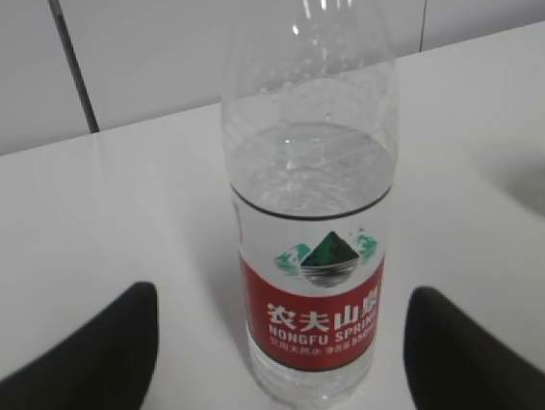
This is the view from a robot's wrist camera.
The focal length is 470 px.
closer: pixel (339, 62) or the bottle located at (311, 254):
The bottle located at (311, 254)
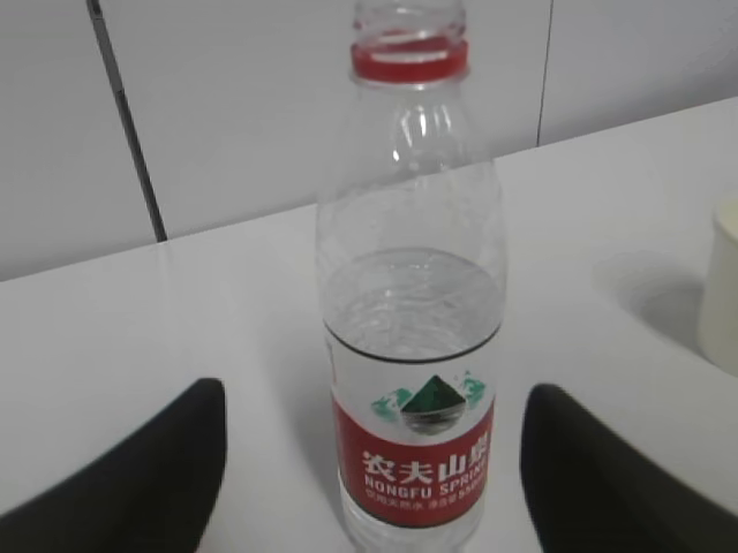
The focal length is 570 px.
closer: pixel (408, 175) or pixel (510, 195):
Pixel (408, 175)
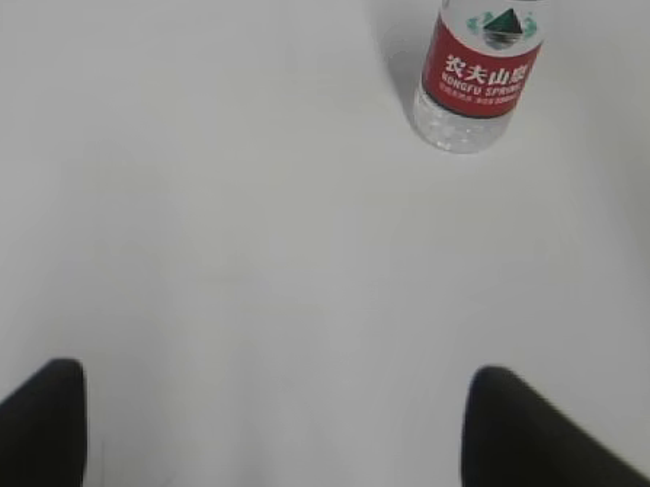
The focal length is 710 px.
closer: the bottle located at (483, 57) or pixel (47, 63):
The bottle located at (483, 57)
